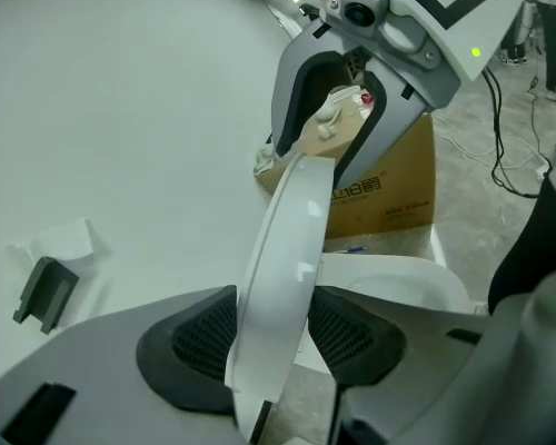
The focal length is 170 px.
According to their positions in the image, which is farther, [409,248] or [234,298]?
[409,248]

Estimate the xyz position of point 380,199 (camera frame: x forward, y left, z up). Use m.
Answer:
(0.729, -0.491, 0.101)

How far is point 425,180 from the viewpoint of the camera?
1.892 feet

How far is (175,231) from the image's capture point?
1.665 ft

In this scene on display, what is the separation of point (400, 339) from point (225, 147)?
0.829 m

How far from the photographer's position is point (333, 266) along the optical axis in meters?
0.553

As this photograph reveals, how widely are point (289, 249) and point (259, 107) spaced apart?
119.4 centimetres

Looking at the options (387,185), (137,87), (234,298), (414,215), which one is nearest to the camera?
(234,298)

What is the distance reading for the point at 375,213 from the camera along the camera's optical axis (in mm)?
811

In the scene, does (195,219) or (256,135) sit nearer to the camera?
(195,219)

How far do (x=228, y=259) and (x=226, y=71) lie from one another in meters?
1.082

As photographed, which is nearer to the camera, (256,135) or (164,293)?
(164,293)

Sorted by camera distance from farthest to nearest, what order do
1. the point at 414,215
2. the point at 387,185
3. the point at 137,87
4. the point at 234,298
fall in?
the point at 414,215 → the point at 387,185 → the point at 137,87 → the point at 234,298

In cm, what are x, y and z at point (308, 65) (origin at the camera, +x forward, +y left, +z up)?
(9.0, -2.3, 11.2)

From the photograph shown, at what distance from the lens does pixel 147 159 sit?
0.444 m

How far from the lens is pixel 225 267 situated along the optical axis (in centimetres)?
64.5

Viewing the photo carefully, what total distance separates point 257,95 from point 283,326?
131.6 centimetres

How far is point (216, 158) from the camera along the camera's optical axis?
671mm

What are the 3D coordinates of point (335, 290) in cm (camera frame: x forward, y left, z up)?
(8.4, -3.0, -3.6)

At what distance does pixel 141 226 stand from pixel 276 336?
52.9 centimetres

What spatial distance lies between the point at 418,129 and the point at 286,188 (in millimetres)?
639

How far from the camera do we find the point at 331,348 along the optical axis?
0.235 feet

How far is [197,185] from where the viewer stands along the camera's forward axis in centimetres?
59.0
